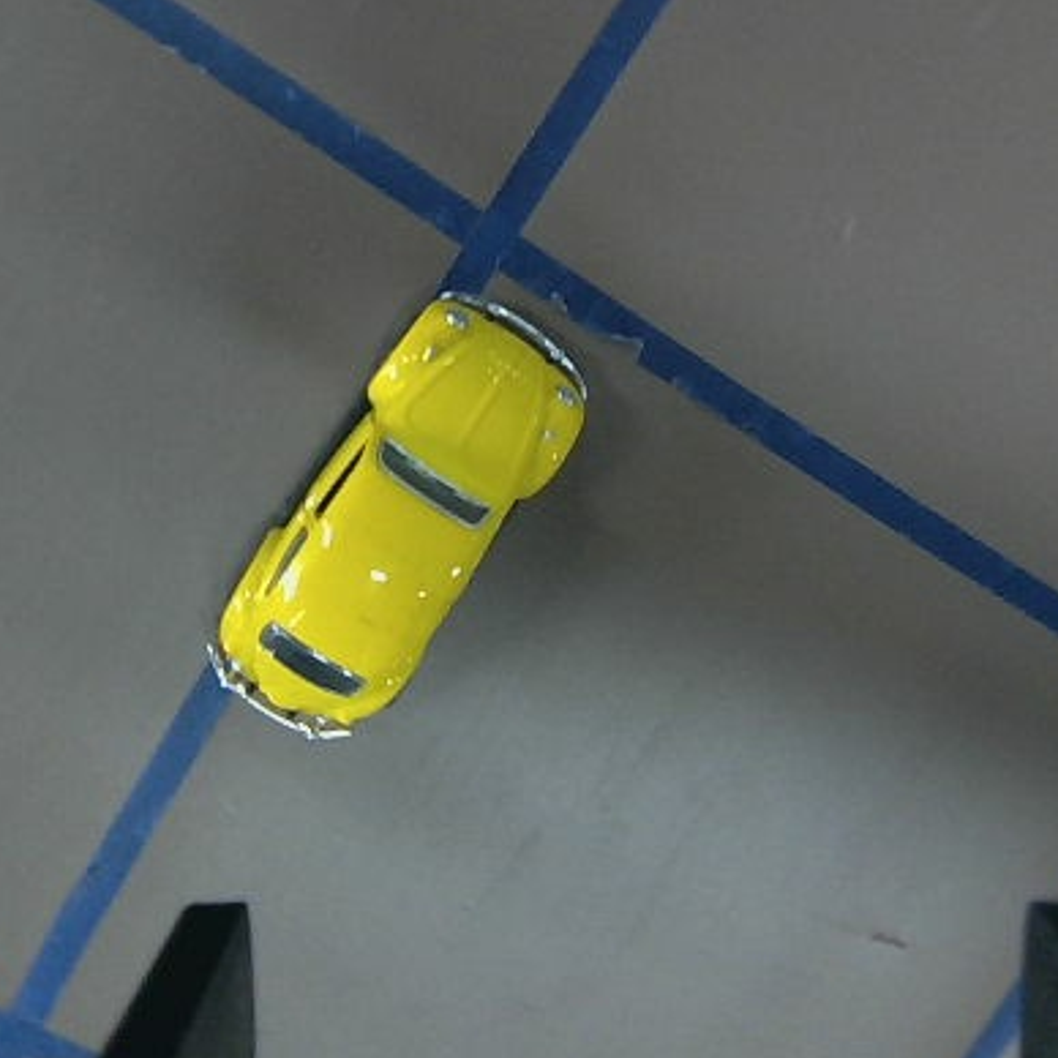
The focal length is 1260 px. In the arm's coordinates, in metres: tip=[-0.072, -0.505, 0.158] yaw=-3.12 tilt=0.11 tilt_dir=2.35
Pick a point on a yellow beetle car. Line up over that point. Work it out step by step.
Yellow beetle car: at (473, 421)
Where the gripper would land: (532, 589)
Offset right in the picture: about -0.015 m
Offset up in the picture: about 0.048 m
Picture right, in the arm's axes = (cos(yaw), sin(yaw)) = (cos(-3.12), sin(-3.12)) = (-1.000, -0.022)
Picture up, in the arm's axes = (-sin(yaw), cos(yaw)) = (0.022, -1.000)
Move = offset right * picture right + offset up * picture up = -0.015 * (-1.000, -0.022) + 0.048 * (0.022, -1.000) = (0.016, -0.048) m
Target = tip + move = (-0.072, -0.505) + (0.016, -0.048) = (-0.056, -0.553) m
Length of the move = sqrt(0.016^2 + (-0.048)^2) = 0.051 m
Already lined up (within 0.02 m)? 0.051 >= 0.02, so no
